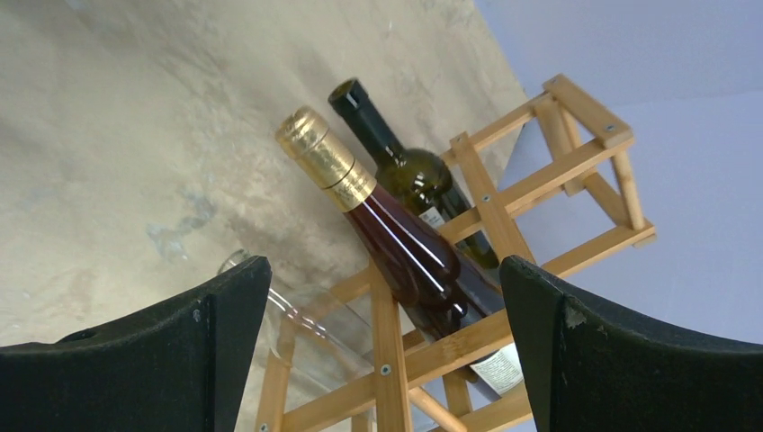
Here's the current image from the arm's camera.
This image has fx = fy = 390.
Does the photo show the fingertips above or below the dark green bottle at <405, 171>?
below
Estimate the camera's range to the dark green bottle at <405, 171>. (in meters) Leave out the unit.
0.339
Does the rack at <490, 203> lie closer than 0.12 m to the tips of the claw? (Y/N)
N
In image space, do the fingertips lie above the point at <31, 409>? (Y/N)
Y
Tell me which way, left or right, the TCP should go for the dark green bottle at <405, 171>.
right
